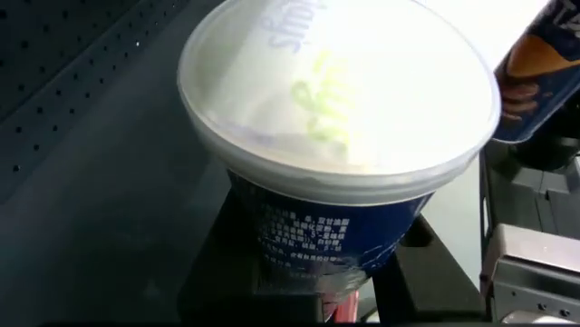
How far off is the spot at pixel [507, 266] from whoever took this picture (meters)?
Around 0.411 meters.
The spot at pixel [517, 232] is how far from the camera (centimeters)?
Around 43.1 centimeters.
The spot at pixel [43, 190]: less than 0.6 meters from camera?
Yes.
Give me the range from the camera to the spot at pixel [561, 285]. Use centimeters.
Around 39.1 centimeters.
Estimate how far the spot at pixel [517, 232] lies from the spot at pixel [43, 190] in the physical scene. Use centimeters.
Around 57.8 centimeters.
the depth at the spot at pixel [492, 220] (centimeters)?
Around 46.7 centimeters.
